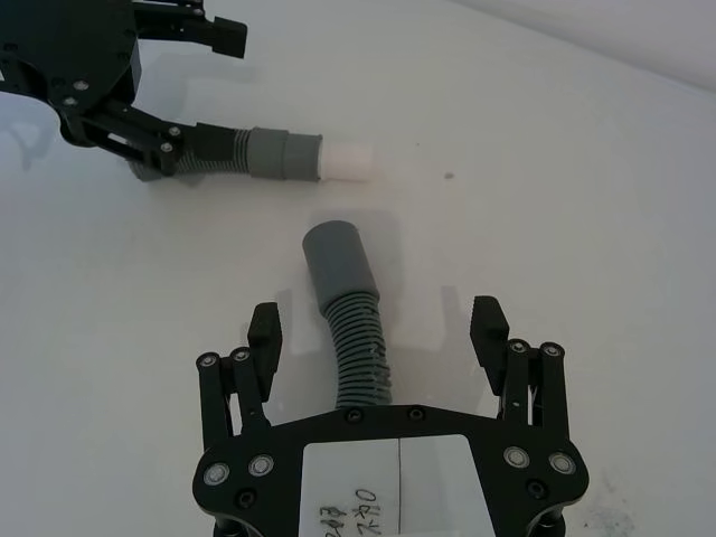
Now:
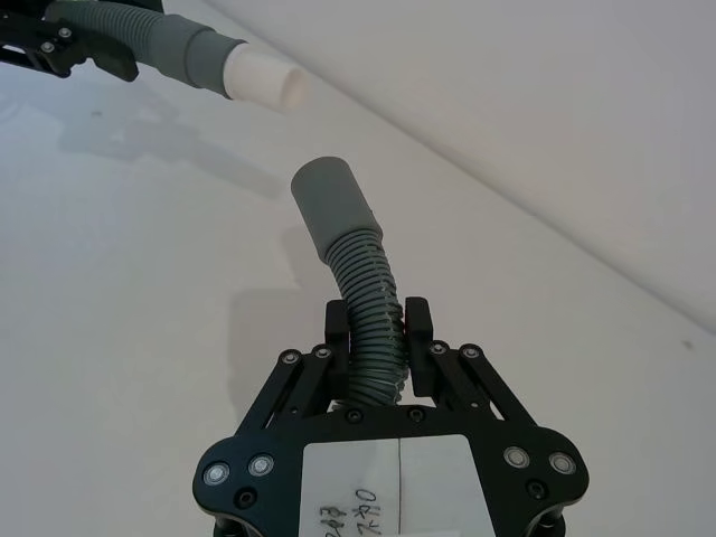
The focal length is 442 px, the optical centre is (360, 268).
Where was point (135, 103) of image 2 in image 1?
hidden
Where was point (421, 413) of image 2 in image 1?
on the gripper
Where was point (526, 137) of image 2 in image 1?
out of view
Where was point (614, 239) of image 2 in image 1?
out of view
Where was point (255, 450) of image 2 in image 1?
on the gripper
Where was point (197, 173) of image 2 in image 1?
hidden
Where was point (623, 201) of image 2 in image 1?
out of view
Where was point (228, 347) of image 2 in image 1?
hidden
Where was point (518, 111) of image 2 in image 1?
out of view
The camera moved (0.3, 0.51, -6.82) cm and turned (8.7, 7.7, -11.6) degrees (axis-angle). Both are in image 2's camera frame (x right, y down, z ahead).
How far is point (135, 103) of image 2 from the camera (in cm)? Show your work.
Match in image 1: hidden, so can't triangulate
Depth by eye ~ 37.9 cm
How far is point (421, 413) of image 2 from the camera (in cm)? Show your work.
Match in image 1: it moves with the camera, so can't triangulate
Depth by eye ~ 11.7 cm
